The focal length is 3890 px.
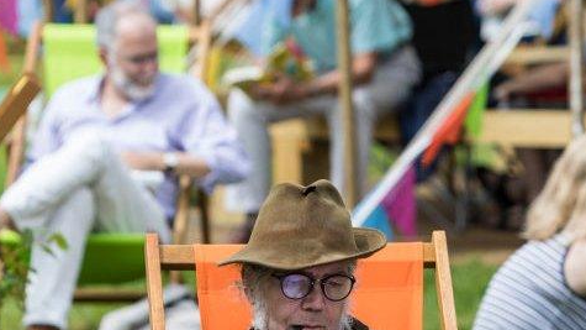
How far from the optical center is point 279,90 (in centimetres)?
1626

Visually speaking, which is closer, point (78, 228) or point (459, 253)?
point (78, 228)

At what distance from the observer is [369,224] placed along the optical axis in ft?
41.8

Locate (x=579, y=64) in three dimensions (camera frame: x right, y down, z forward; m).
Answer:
(1.00, -0.35, 13.66)

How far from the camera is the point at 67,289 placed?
12.9 m

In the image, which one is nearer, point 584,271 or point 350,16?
point 584,271

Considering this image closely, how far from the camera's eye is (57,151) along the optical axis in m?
13.3

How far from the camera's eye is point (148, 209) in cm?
1307

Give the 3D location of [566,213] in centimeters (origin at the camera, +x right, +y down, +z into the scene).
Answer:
(75, 13, 1068)

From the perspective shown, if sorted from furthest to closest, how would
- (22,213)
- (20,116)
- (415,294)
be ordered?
(22,213) > (20,116) > (415,294)

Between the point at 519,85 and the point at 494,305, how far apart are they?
5758 mm

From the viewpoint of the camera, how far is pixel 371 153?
19471mm

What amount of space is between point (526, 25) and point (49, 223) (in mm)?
2106

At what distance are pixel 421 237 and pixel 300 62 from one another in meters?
1.52

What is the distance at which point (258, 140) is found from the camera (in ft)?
55.0

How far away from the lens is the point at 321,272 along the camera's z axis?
7194 millimetres

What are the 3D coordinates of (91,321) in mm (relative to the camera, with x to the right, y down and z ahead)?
(-757, 590, 14614)

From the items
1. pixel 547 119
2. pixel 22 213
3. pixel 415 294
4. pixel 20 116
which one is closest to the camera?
pixel 415 294

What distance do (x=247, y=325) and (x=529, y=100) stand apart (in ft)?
27.6

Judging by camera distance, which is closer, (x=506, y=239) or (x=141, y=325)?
(x=141, y=325)

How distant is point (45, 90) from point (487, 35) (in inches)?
183

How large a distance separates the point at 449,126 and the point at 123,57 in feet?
4.17

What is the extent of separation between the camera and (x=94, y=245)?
12.9 m
